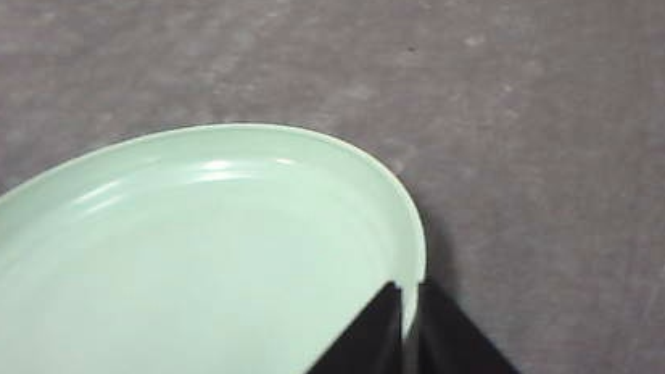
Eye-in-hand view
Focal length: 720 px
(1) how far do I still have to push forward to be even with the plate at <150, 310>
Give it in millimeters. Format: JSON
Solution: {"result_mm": 138}
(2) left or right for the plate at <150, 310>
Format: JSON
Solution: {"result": "left"}
